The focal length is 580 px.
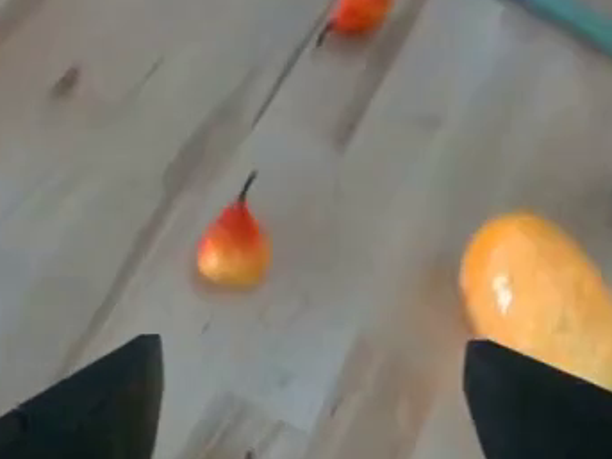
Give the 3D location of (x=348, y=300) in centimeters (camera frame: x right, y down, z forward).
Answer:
(1.9, 3.2, 26.1)

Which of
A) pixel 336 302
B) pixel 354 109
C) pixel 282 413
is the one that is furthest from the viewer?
pixel 354 109

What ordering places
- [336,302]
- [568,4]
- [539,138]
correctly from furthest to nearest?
[568,4] > [539,138] > [336,302]

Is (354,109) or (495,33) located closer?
(354,109)

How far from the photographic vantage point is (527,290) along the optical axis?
0.761 feet

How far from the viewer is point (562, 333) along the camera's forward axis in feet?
0.741

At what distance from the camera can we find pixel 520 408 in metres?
0.089

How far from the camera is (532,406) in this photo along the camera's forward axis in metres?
0.086

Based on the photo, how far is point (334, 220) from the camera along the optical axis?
0.274 meters

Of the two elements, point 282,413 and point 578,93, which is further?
point 578,93

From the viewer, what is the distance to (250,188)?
268mm

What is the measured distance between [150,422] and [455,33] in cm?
30.5

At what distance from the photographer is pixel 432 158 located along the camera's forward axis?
303 mm

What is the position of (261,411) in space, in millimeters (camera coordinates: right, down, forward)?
(-19, 75, 232)

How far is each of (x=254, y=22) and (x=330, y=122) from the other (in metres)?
0.067

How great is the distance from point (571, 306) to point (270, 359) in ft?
0.396

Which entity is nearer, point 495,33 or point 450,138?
point 450,138

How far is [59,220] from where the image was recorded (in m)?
0.237

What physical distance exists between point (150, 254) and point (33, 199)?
55 mm

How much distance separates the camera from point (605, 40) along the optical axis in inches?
14.33

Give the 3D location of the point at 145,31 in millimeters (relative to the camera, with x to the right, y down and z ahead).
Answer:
(-79, -97, 284)

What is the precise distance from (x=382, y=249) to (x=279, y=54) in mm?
113

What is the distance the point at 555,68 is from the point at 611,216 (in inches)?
3.68
